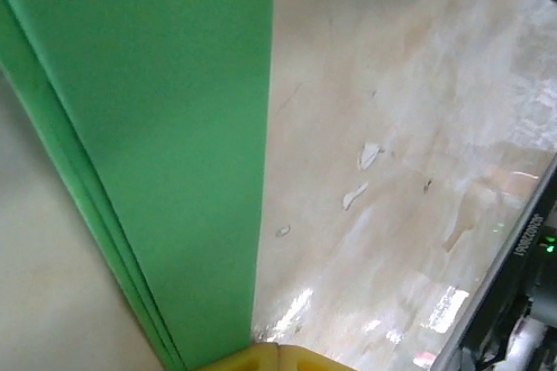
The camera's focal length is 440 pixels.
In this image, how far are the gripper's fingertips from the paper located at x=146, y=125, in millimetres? 61 millimetres
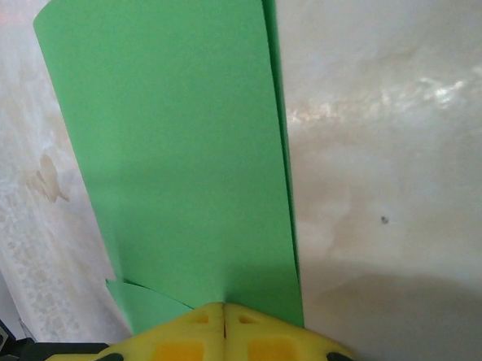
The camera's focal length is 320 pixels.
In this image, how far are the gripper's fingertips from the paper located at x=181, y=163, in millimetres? 47 millimetres
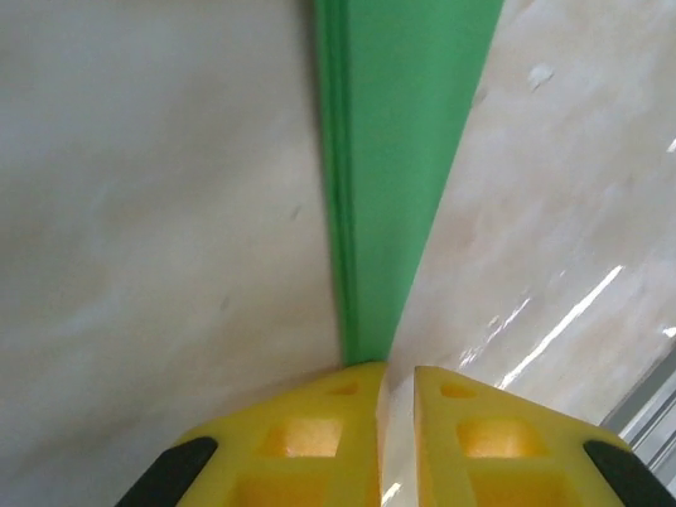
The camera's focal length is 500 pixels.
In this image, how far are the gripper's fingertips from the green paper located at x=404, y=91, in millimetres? 55 millimetres
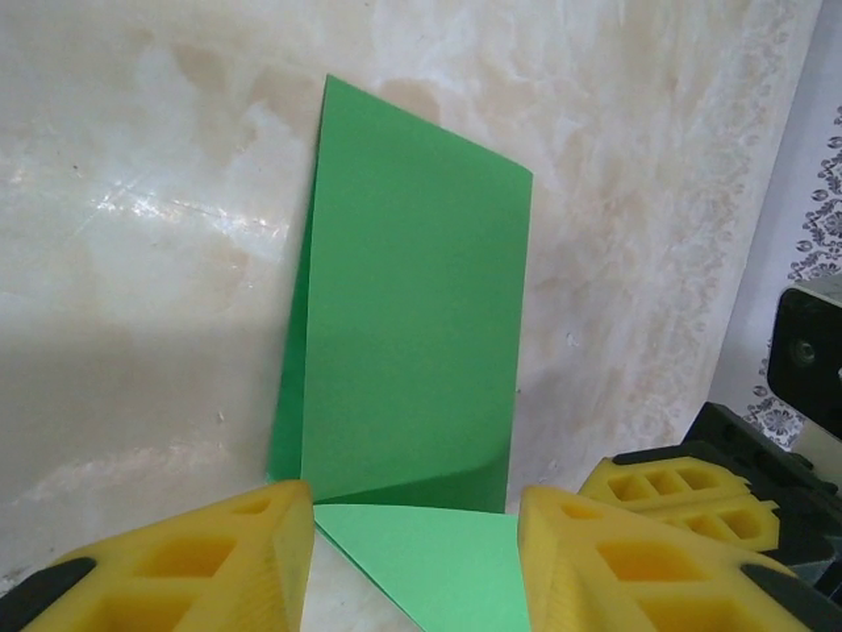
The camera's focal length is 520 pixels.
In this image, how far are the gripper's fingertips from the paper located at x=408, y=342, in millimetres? 65 millimetres
